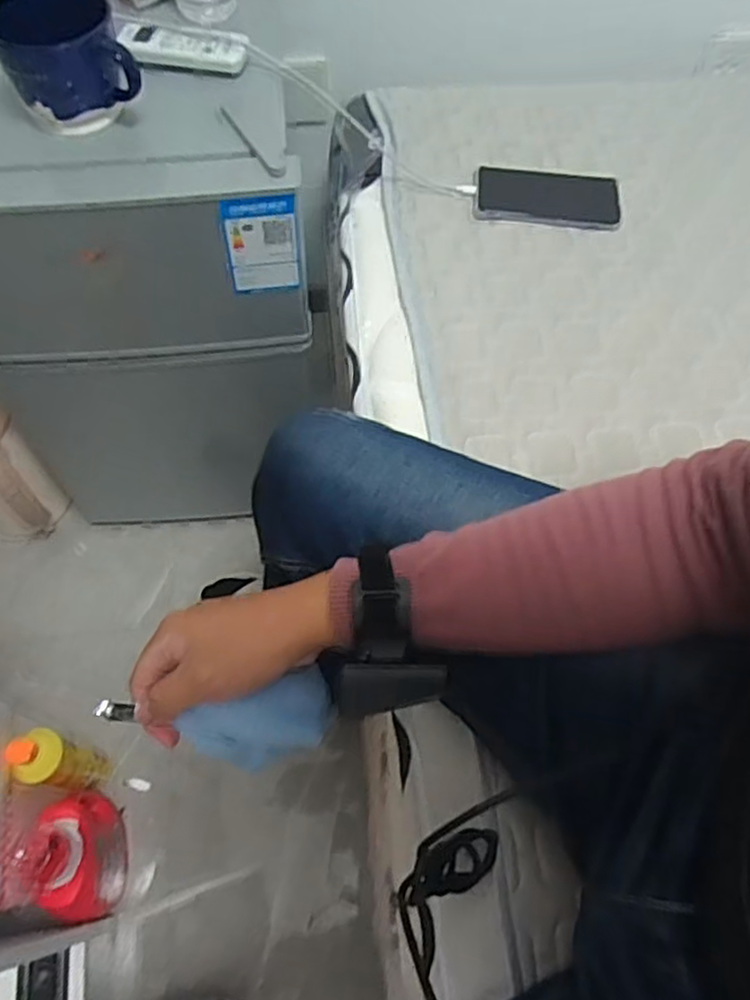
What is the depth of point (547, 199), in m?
0.75
